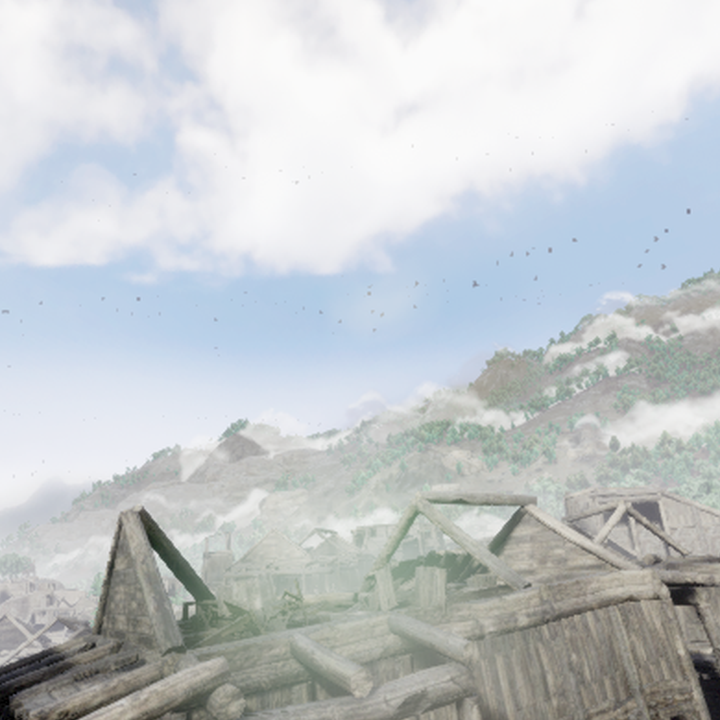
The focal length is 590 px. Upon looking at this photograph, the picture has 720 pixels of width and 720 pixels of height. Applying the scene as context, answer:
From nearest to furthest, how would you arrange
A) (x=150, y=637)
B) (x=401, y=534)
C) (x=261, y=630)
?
(x=150, y=637) < (x=261, y=630) < (x=401, y=534)

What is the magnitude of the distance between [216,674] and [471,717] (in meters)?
4.66

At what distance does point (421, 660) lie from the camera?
12.7 meters

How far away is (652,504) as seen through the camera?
152 ft

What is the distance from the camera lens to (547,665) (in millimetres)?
14262

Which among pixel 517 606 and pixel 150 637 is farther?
pixel 517 606

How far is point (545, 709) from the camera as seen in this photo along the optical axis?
45.1 ft

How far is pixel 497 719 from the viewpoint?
13037 millimetres

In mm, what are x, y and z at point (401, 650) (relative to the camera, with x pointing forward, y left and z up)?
(12398, -893, -6216)

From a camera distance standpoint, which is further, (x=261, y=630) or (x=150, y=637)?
(x=261, y=630)

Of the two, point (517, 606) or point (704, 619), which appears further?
point (704, 619)

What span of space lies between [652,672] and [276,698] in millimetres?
11031

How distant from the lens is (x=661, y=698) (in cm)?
1572

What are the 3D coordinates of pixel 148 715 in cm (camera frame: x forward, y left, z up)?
(818, 293, -498)

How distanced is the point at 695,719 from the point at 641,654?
2476 mm

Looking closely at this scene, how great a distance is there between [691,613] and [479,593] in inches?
574

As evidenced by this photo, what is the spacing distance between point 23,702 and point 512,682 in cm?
1021

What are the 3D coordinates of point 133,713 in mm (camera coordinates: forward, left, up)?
(8100, 3098, -4899)

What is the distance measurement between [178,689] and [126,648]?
219 inches

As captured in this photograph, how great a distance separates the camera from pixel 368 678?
9.68 m

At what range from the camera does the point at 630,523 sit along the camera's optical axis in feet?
146

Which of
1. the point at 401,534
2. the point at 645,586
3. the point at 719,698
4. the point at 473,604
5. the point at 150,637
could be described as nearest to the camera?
the point at 150,637

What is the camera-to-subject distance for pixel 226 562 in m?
69.0
